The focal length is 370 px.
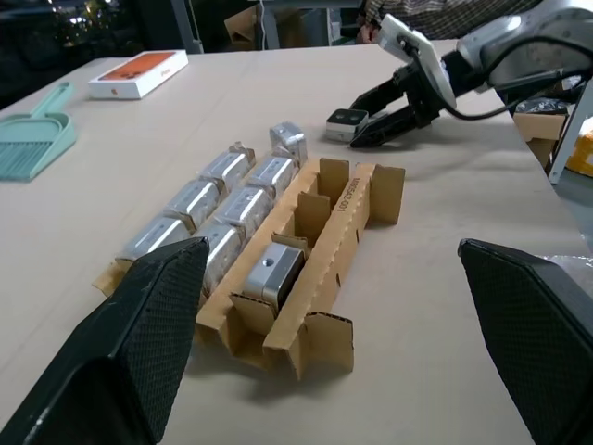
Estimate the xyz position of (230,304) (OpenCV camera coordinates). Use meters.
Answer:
(-0.040, 0.048, 0.214)

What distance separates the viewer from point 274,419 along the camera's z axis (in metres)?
0.191

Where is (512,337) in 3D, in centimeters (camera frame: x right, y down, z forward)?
(4.6, 2.5, 7.7)

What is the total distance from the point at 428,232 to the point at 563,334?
23.1 centimetres

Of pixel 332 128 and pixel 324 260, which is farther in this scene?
pixel 332 128

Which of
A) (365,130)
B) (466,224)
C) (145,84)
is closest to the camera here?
(466,224)

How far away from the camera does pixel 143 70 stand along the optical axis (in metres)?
0.636

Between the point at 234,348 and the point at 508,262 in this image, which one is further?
the point at 234,348

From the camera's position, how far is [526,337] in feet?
0.235

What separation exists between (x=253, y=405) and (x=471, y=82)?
14.27 inches

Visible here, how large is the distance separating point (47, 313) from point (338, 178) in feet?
0.817

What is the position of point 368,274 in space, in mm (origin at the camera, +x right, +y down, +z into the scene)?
(50, 37, 258)

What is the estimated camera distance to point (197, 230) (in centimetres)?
26.5

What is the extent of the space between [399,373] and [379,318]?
0.123 feet

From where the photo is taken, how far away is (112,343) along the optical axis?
0.057 metres

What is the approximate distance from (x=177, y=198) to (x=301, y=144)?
12.4 cm

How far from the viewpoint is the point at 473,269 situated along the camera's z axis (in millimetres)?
95

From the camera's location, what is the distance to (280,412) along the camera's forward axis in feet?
0.636

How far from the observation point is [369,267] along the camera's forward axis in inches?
10.39

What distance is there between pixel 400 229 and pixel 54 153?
46.0cm

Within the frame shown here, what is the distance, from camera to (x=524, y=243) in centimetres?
26.6

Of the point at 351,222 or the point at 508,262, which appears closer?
the point at 508,262

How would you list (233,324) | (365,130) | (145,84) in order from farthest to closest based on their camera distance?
1. (145,84)
2. (365,130)
3. (233,324)
